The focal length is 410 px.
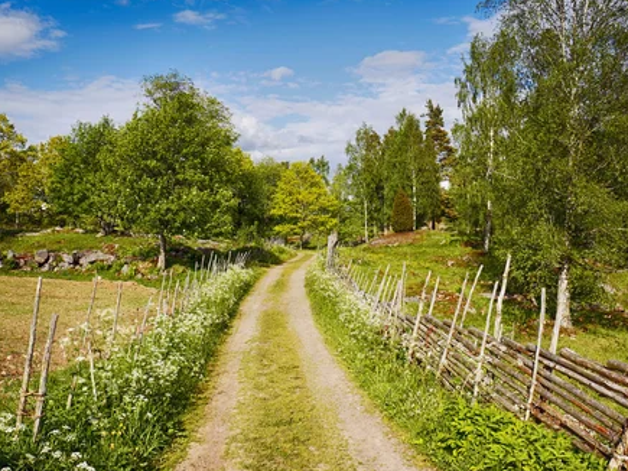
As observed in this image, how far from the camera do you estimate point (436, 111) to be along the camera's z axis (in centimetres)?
6691

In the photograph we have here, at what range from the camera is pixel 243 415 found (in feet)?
30.0

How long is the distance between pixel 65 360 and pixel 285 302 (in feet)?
39.2

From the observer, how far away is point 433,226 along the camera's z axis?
57.7m

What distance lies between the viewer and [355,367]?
11958 millimetres

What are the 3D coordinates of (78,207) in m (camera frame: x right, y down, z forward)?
(-24.06, -2.84, 42.11)

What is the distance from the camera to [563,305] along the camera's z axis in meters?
17.7

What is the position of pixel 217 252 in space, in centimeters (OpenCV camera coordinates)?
(-942, 165, 3996)

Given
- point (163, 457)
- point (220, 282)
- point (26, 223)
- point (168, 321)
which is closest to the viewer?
point (163, 457)

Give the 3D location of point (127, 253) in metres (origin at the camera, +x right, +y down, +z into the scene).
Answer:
(-16.26, 1.61, 35.84)

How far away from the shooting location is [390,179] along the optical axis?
2144 inches

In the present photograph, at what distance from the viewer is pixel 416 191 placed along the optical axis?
170 ft

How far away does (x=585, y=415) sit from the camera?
22.4 feet

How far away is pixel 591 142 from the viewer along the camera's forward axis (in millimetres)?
17763

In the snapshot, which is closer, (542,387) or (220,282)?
(542,387)

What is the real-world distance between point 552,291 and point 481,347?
1396cm

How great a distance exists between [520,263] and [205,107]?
35025 mm

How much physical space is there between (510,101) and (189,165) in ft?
72.4

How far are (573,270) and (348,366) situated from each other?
12.1 meters

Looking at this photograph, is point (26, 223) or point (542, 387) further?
point (26, 223)

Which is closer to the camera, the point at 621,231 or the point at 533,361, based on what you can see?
the point at 533,361

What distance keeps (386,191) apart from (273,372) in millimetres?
44917

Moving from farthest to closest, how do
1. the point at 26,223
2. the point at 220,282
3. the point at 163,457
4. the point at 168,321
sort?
1. the point at 26,223
2. the point at 220,282
3. the point at 168,321
4. the point at 163,457
